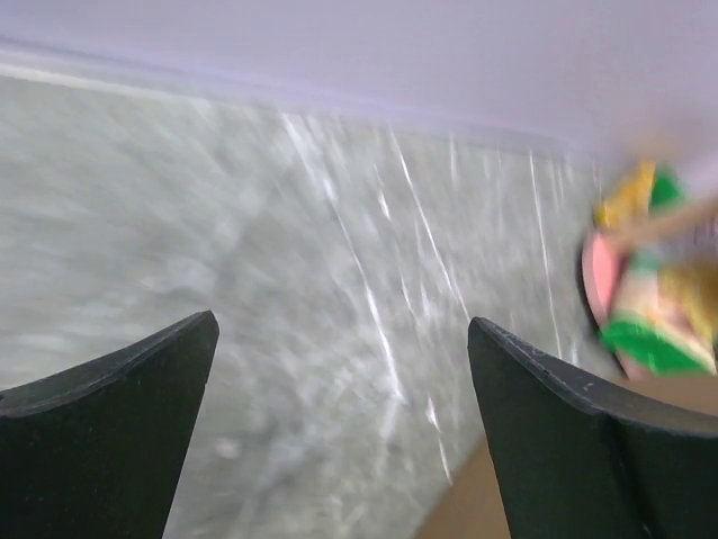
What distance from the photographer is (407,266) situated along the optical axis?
420 millimetres

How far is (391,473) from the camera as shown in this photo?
34.4 centimetres

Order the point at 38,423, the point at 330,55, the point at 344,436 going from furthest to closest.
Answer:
the point at 330,55 → the point at 344,436 → the point at 38,423

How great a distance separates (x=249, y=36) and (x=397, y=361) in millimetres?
284

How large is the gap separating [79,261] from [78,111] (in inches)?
4.31

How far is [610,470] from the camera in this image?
6.5cm

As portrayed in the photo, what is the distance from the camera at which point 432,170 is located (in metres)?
0.482

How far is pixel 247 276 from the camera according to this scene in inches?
13.07

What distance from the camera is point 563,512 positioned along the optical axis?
8.0cm

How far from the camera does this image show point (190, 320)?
133mm

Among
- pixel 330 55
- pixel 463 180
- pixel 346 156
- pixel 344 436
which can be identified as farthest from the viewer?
pixel 463 180

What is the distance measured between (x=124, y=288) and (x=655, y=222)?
0.563m

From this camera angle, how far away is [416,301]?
16.26 inches

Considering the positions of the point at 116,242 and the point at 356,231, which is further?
the point at 356,231

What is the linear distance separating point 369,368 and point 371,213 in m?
0.145

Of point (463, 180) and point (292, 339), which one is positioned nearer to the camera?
point (292, 339)

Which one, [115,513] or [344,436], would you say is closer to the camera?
[115,513]

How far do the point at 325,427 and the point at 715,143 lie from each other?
815 millimetres

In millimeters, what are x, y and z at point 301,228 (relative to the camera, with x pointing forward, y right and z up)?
(370, -48, 34)

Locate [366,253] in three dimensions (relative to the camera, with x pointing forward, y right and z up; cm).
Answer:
(39.8, 0.7, 1.4)

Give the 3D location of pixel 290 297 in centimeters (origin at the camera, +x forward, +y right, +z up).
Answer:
(34.6, -5.3, -2.2)

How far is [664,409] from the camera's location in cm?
7.6

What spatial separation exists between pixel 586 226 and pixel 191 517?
1.949 ft
